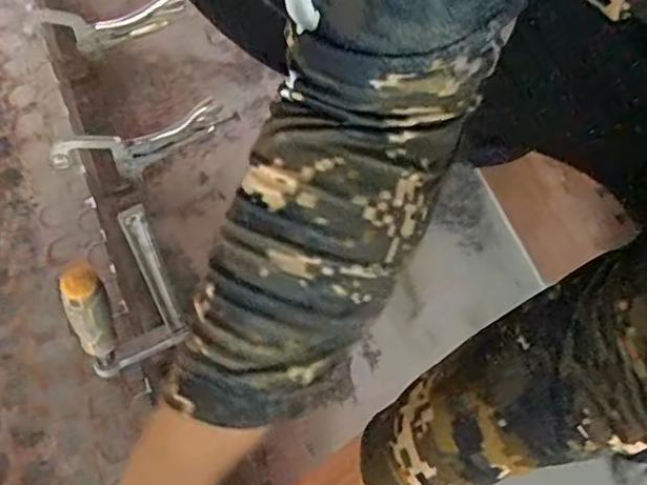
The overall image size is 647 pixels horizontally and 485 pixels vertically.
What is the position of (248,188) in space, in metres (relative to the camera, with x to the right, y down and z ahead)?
(-0.038, -0.028, 0.316)

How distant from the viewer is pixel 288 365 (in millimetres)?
308

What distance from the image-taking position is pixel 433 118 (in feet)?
1.000

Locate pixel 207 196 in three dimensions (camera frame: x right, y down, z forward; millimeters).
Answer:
(-122, -49, 653)

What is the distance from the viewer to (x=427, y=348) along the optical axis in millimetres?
609

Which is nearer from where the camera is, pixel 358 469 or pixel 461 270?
pixel 358 469

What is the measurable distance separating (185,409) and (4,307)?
0.276 m

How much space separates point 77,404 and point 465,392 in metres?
0.296

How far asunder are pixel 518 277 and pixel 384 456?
0.289 metres

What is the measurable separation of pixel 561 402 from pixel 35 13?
575 millimetres

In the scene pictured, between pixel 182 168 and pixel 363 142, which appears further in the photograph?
pixel 182 168

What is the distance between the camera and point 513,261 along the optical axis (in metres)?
0.625

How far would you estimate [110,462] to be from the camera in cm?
45.6

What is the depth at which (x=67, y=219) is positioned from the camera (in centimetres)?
52.7

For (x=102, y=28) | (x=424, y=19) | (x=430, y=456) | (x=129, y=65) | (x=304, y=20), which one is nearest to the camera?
(x=424, y=19)

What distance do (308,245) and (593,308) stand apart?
157 mm

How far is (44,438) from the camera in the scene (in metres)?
0.461

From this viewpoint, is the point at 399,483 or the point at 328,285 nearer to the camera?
the point at 328,285

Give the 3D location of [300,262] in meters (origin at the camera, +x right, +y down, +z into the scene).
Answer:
(-0.011, 0.010, 0.302)

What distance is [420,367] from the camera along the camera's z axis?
60.0 centimetres

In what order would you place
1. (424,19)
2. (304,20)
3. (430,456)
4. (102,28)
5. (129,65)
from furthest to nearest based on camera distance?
1. (129,65)
2. (102,28)
3. (430,456)
4. (304,20)
5. (424,19)

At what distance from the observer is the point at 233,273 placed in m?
0.309
